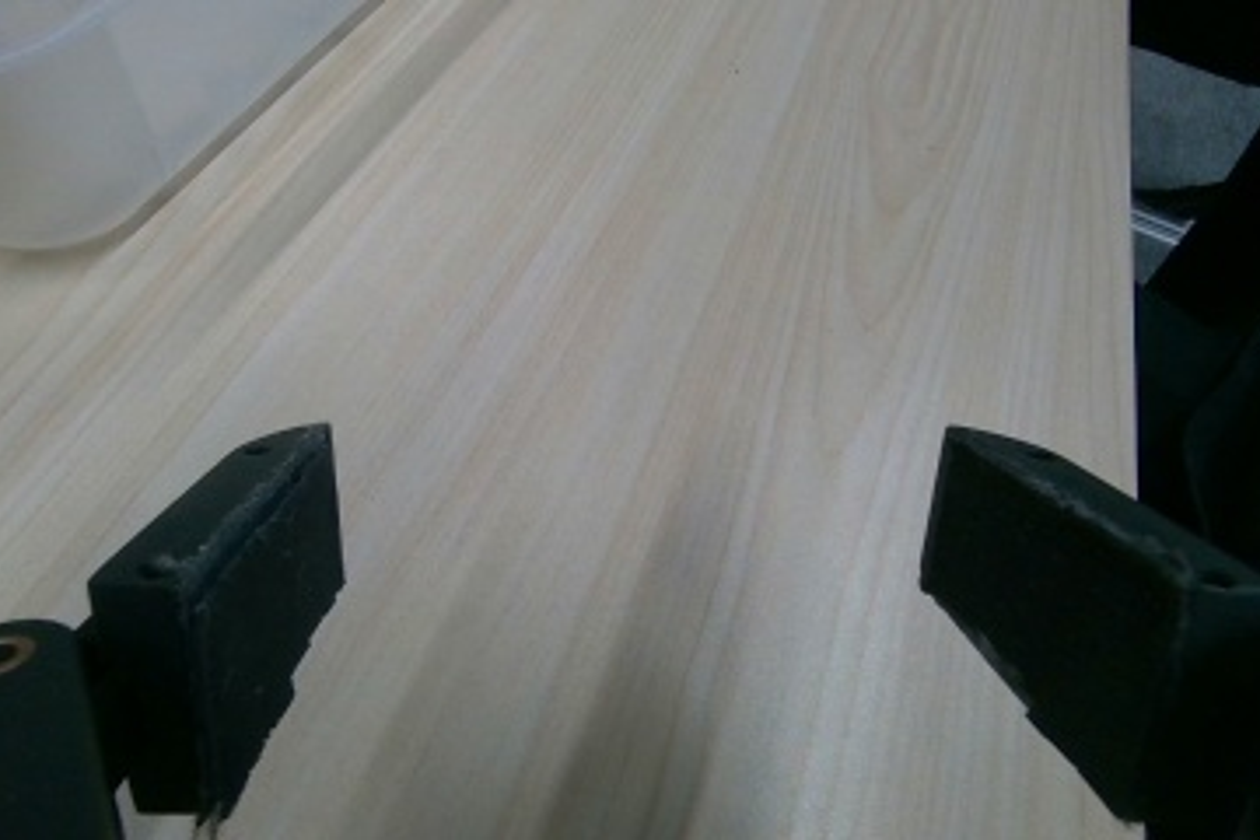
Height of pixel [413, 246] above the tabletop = 0.0 cm
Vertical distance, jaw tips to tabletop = 3.7 cm
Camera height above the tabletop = 13.7 cm
